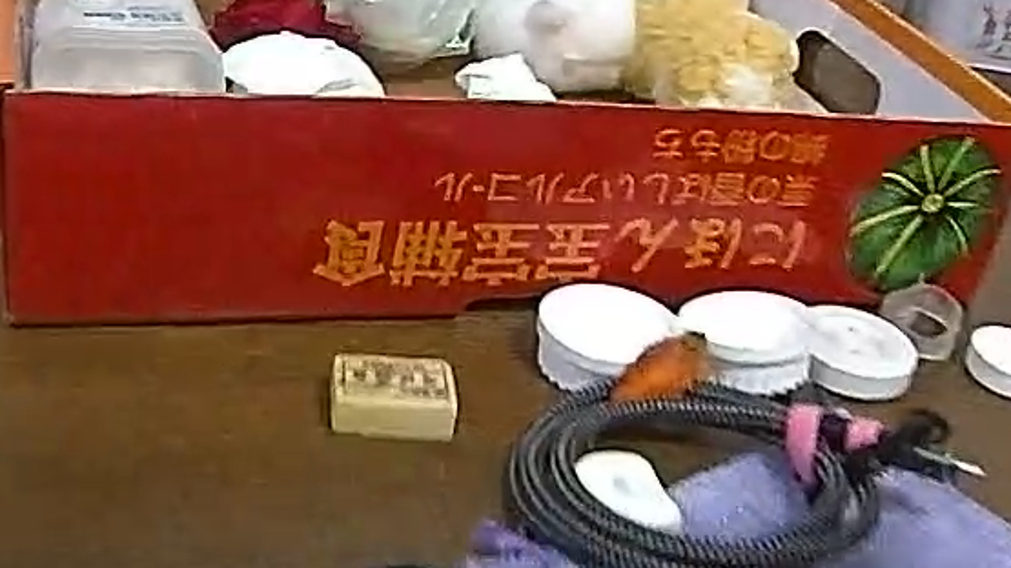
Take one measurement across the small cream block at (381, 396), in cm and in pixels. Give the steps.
Physical span ≈ 3.4 cm
Edges: (326, 394), (457, 401)
Apparent span = √((457 − 326)² + (401 − 394)²) = 131 px
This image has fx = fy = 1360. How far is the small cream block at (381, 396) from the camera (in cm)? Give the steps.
Distance = focal length × physical span / apparent span = 1360 × 3.4 / 131 = 35.3 cm
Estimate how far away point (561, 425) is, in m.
0.338
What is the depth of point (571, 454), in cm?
32.1
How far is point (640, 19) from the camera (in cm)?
54.1
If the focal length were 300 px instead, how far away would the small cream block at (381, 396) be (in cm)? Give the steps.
Distance = focal length × physical span / apparent span = 300 × 3.4 / 131 = 7.8 cm
